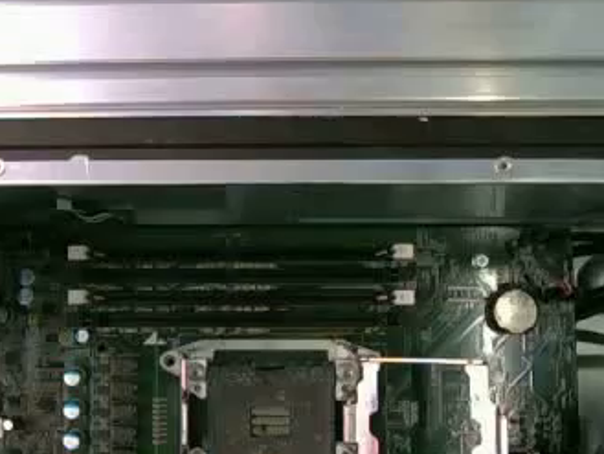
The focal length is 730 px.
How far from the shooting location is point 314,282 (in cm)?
34.3

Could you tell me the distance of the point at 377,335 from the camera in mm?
344

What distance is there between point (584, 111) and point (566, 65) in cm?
2.5

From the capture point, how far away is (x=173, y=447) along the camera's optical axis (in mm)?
328

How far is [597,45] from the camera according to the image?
39.4 centimetres

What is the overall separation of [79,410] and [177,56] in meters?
0.184

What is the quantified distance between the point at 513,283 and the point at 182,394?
16.2 centimetres

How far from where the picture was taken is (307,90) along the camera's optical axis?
0.379m

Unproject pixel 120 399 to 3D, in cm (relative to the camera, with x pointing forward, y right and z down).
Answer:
(32.6, -8.4, 8.0)

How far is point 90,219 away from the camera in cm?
32.5

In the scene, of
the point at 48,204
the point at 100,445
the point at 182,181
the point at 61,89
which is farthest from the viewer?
the point at 61,89

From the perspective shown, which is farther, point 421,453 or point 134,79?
point 134,79

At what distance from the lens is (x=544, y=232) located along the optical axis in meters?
0.357

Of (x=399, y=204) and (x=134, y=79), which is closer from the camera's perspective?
(x=399, y=204)

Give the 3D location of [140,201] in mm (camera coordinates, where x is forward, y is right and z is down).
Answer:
(307, -69, -11)

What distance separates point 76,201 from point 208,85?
0.110m

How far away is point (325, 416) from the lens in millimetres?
333

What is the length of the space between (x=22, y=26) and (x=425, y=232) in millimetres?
230

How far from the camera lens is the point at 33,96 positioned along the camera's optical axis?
367 mm

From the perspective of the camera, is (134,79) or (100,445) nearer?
(100,445)

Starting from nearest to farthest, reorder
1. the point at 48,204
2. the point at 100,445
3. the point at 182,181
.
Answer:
the point at 182,181
the point at 48,204
the point at 100,445

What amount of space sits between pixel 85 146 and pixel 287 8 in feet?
0.710

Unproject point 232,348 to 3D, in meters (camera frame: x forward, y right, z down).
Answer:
(0.336, -0.033, 0.057)
